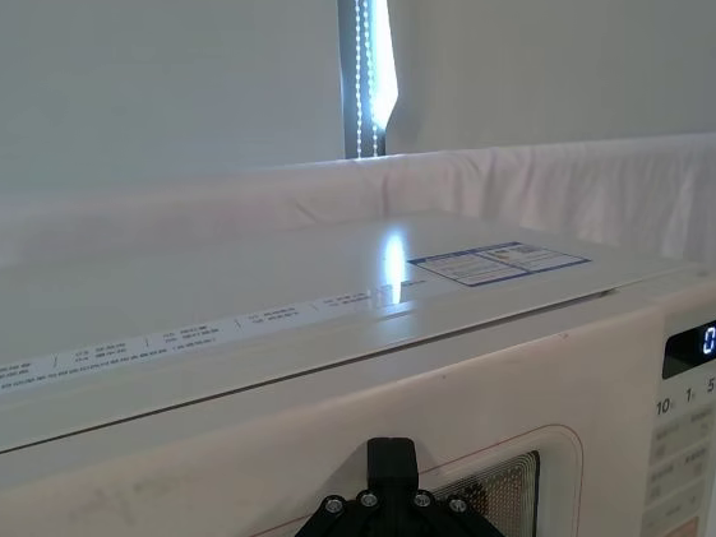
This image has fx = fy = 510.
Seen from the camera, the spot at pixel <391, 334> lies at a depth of 210 mm.
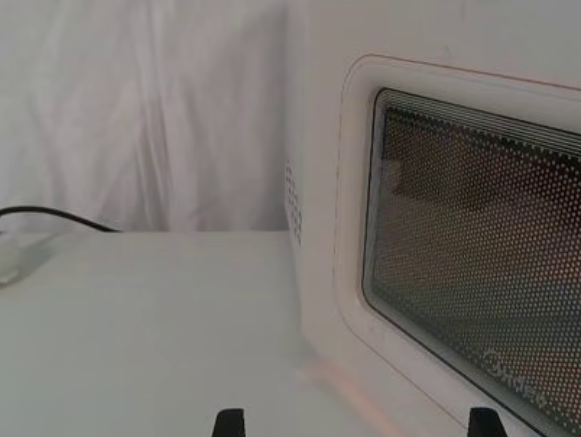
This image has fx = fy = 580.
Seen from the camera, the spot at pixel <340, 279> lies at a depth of 328 mm.
